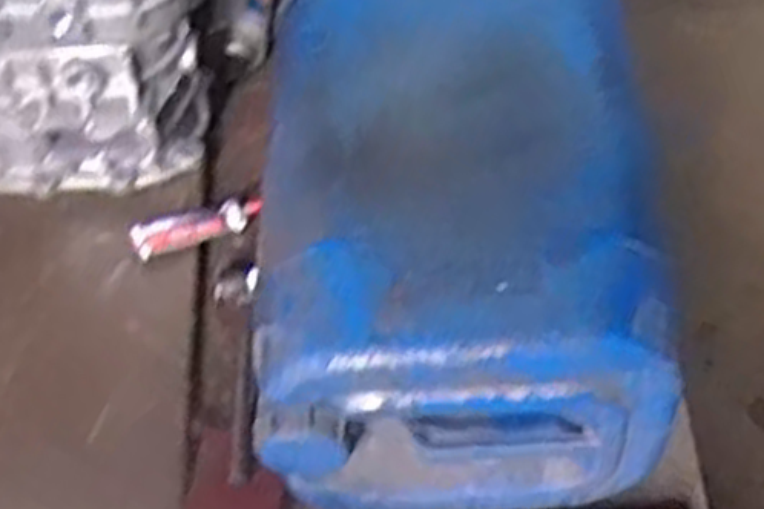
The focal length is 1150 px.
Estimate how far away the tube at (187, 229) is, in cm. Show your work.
Endpoints: (131, 246), (261, 207)
Physical size ≈ 12.3 cm
Apparent size = √((261 - 131)² + (246 - 207)²) = 136 px
Distance = focal length · physical size / apparent size = 1150 · 12.3 / 136 = 104.0 cm
